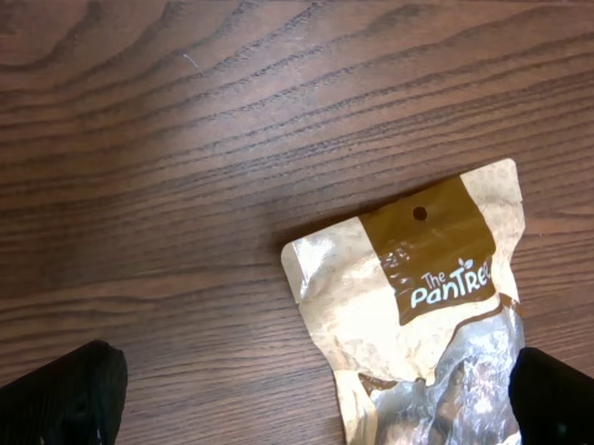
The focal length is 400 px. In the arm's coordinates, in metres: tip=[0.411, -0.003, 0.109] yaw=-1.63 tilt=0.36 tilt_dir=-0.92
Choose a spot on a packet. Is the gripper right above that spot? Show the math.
Packet: at (401, 278)
Spot straight below the gripper: (248, 239)
Error right in the image ≈ 0.068 m
Error up in the image ≈ -0.014 m
Image right, in the arm's axes = (cos(yaw), sin(yaw)) = (cos(-1.63), sin(-1.63)) = (-0.059, -0.998)
Image up, in the arm's axes = (-sin(yaw), cos(yaw)) = (0.998, -0.059)
Move = error right · image right + error up · image up = 0.068 · (-0.059, -0.998) + (-0.014) · (0.998, -0.059) = (-0.018, -0.067) m
Goal = tip + move = (0.411, -0.003) + (-0.018, -0.067) = (0.393, -0.070) m
Distance to move = √((-0.018)² + (-0.067)²) = 0.069 m
Lined up (within 0.02 m)? 0.069 ≥ 0.02, so no
